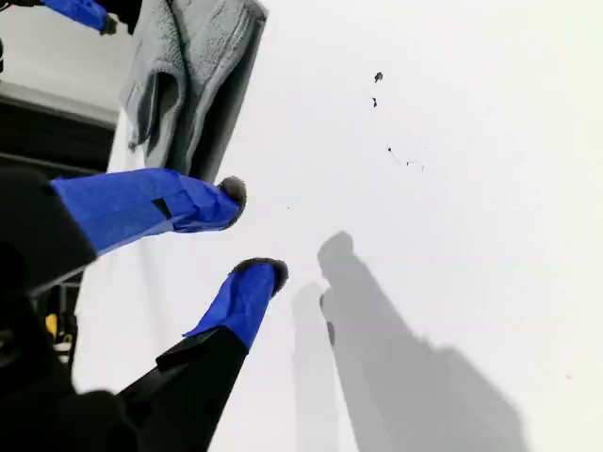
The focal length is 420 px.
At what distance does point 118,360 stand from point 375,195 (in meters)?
0.412

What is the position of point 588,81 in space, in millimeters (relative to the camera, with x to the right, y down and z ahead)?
(60, -31, 90)

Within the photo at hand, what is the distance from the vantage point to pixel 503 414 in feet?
0.317

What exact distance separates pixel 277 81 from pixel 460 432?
172mm

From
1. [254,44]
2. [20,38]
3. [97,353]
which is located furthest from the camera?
[20,38]

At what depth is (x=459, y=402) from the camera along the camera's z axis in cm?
10.6

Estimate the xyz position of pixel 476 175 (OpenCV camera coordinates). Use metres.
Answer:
(0.045, -0.013, 0.111)

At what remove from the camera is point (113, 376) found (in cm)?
46.2

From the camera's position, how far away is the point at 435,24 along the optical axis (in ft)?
0.425

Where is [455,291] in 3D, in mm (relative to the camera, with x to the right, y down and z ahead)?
(39, 17, 112)

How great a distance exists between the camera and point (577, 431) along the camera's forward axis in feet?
0.275

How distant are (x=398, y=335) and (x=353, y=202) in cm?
4.9

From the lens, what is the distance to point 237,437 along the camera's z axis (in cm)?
19.8

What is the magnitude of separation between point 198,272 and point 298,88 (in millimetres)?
138

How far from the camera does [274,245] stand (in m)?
0.193

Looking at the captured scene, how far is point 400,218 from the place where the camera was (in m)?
0.131

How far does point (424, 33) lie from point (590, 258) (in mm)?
84

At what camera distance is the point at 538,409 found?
0.091 m

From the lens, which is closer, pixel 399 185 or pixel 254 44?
pixel 399 185

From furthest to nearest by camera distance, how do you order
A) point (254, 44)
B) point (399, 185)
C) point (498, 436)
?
point (254, 44) > point (399, 185) > point (498, 436)

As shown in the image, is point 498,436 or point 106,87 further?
point 106,87

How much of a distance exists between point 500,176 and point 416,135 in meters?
0.032

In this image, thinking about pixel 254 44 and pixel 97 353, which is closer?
pixel 254 44
